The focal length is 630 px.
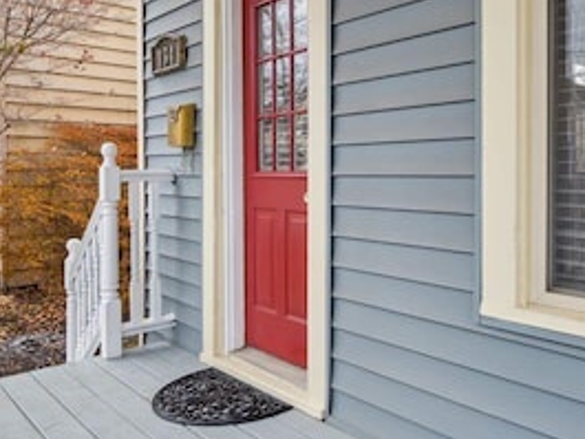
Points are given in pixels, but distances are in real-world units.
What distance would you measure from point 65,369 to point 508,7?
2860 millimetres

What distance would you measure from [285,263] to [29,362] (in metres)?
2.73

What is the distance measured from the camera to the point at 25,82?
21.4 feet

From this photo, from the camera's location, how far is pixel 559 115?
176cm

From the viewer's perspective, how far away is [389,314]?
7.81 ft

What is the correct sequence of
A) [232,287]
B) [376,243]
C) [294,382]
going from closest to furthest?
[376,243] → [294,382] → [232,287]

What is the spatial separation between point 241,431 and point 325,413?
341 millimetres

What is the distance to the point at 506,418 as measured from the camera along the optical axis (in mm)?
1908

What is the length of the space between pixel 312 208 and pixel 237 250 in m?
0.93

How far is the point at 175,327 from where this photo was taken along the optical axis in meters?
4.04

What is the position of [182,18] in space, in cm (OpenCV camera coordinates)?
(-63, -121, 389)

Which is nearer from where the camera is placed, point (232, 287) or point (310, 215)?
point (310, 215)

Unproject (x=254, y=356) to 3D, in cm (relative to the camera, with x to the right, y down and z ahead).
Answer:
(-17, 71, 344)

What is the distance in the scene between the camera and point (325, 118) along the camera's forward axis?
8.70ft

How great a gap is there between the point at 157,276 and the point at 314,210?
5.60 ft

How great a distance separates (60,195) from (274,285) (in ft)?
12.1

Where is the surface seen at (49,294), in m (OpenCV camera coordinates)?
(-2.26, 0.70, 6.69)

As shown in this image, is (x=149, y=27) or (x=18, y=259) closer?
(x=149, y=27)

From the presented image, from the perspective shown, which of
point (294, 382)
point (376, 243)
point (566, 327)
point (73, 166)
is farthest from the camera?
point (73, 166)

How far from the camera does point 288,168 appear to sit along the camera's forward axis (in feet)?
10.5

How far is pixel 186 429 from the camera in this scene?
271 cm

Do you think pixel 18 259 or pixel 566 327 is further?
pixel 18 259

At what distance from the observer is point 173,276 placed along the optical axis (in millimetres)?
4044
